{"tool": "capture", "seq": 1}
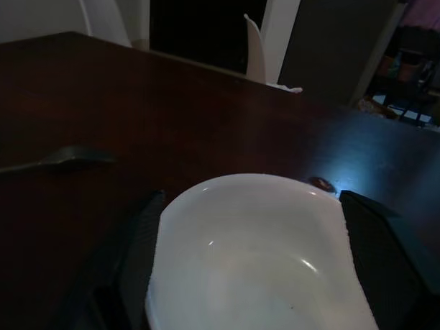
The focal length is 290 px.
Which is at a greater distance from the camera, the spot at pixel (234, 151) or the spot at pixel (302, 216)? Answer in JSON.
{"result": "spot at pixel (234, 151)"}
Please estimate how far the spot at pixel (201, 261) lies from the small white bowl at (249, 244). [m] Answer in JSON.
{"result_m": 0.038}
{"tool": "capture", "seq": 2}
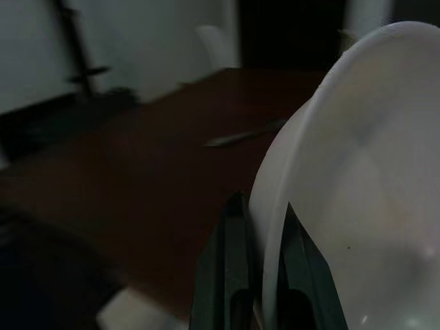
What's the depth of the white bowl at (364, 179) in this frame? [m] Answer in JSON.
{"result_m": 0.133}
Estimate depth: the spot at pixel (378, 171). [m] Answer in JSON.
{"result_m": 0.135}
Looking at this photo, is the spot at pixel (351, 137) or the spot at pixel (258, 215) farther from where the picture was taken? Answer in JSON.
{"result": "spot at pixel (351, 137)"}
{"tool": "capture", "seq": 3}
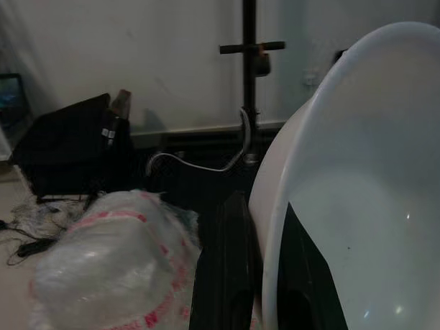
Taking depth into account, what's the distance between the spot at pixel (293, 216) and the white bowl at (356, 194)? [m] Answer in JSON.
{"result_m": 0.072}
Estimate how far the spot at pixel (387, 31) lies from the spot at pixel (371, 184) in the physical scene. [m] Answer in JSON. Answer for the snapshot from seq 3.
{"result_m": 0.081}
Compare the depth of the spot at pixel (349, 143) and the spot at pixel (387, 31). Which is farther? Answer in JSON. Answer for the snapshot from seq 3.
{"result": "spot at pixel (349, 143)"}
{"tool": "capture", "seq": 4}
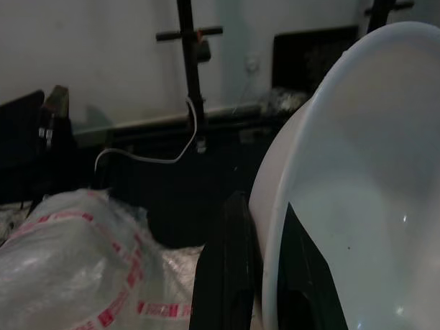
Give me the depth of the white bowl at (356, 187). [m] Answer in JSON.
{"result_m": 0.137}
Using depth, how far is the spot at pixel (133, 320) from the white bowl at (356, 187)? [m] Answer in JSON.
{"result_m": 0.739}
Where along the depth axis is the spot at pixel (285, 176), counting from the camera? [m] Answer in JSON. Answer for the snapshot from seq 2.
{"result_m": 0.067}
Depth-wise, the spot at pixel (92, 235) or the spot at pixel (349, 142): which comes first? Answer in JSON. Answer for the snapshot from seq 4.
{"result": "spot at pixel (349, 142)"}
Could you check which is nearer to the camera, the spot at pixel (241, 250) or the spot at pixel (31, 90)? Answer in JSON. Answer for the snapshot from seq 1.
{"result": "spot at pixel (241, 250)"}
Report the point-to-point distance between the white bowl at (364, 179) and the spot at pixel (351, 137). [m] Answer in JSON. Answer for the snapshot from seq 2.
{"result_m": 0.022}
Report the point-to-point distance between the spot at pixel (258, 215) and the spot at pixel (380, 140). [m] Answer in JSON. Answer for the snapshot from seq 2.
{"result_m": 0.085}
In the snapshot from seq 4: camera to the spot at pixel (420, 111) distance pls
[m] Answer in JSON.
{"result_m": 0.125}
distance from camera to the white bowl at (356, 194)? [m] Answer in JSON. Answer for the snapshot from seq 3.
{"result_m": 0.134}
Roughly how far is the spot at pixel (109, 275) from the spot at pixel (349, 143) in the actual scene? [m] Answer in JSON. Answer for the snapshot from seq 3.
{"result_m": 0.645}
